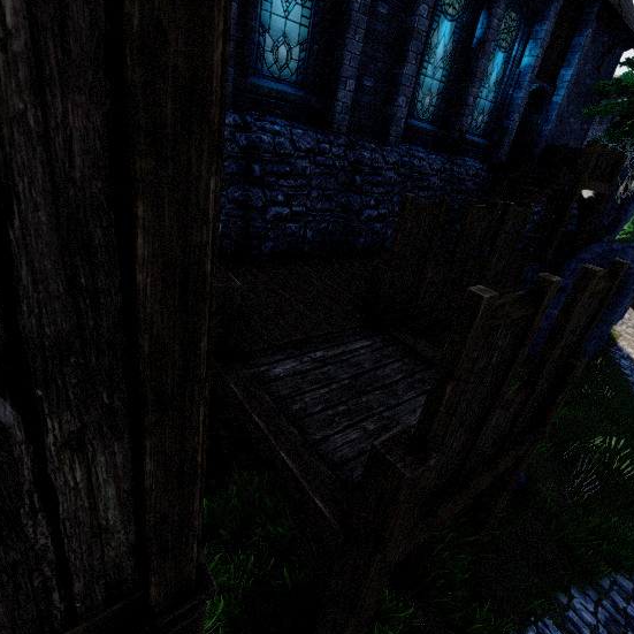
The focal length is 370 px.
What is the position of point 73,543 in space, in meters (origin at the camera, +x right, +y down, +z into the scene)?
(-0.69, 0.65, 1.09)

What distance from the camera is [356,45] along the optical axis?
7.92 m

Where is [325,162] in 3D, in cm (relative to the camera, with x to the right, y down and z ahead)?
(20, -368, 865)

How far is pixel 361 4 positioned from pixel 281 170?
387cm

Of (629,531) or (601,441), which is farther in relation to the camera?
(601,441)

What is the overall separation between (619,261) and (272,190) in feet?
20.9

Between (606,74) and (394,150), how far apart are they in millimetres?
14015

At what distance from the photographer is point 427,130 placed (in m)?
10.8

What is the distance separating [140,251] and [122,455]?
2.00ft

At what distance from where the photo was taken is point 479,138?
12.7 metres

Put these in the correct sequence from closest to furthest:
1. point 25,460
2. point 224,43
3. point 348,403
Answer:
1. point 224,43
2. point 25,460
3. point 348,403

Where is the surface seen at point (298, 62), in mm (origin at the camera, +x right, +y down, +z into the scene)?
(-398, -5557, 7867)

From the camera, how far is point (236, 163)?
746cm

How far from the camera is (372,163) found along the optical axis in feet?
31.2

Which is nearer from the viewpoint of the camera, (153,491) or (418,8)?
(153,491)

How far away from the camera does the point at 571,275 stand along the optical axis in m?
14.6

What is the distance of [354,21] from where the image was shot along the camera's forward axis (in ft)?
25.1

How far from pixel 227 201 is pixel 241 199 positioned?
0.31 meters

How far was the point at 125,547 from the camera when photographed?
1.23m

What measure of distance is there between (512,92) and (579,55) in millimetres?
3670

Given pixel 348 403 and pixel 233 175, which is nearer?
pixel 348 403

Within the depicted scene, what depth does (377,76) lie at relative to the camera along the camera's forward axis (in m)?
9.10

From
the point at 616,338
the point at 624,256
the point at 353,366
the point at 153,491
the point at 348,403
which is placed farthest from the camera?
the point at 616,338
